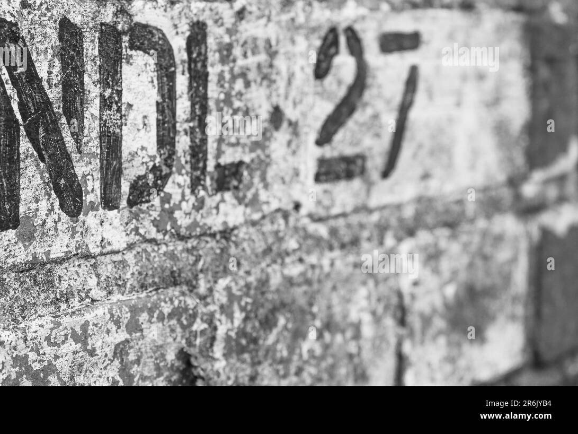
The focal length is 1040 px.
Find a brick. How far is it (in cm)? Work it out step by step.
Pixel: (468, 301)
Endpoints: (446, 383), (490, 218)
Apparent span = √((490 - 446)² + (383 - 218)²) = 171 px
True span ≈ 7.2 cm
Depth = focal length × true span / apparent span = 1040 × 7.2 / 171 = 43.8 cm
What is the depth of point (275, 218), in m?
0.371
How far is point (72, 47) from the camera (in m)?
0.315
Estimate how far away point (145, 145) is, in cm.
33.4
